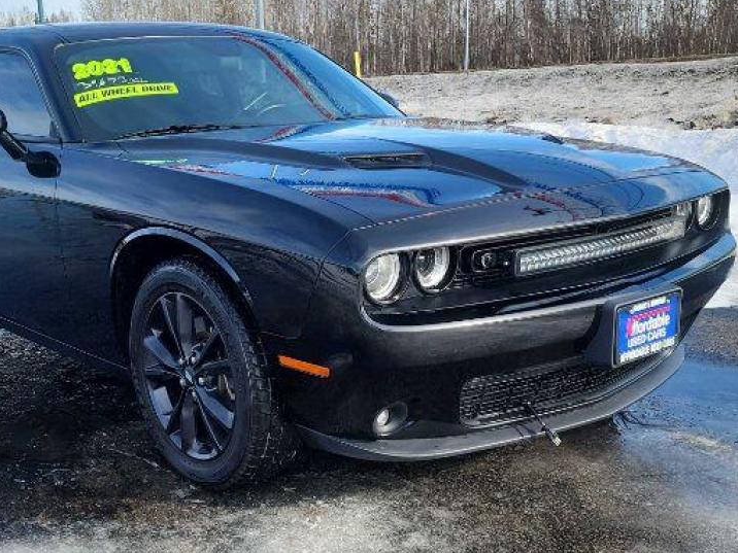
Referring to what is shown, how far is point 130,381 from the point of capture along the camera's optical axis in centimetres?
338

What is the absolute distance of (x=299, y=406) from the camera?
109 inches

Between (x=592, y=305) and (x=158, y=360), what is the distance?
4.54ft

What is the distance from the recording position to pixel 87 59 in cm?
384

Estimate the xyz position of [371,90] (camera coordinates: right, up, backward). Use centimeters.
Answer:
(1, 85, -460)

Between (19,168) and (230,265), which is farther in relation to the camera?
(19,168)

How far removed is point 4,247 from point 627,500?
2513mm

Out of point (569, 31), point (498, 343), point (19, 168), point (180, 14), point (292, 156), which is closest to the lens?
point (498, 343)

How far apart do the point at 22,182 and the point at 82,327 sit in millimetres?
620

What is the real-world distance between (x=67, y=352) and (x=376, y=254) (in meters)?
1.72

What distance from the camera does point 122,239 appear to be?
322cm

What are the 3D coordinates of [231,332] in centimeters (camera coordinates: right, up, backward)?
(-40, -16, -285)

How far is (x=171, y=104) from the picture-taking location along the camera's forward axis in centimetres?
378

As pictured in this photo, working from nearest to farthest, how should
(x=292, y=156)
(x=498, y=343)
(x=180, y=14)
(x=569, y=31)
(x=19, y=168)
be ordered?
1. (x=498, y=343)
2. (x=292, y=156)
3. (x=19, y=168)
4. (x=569, y=31)
5. (x=180, y=14)

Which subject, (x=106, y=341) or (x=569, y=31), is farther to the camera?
(x=569, y=31)

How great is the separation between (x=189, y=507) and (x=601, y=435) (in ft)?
5.01

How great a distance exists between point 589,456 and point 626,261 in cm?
76

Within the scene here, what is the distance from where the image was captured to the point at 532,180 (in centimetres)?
296

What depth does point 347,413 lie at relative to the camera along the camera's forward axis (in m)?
2.69

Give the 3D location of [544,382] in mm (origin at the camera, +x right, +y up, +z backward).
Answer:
(516, -314, -2931)

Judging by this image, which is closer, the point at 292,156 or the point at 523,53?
the point at 292,156

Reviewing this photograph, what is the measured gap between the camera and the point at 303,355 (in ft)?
8.75

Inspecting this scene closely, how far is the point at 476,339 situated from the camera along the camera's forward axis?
2.65 m
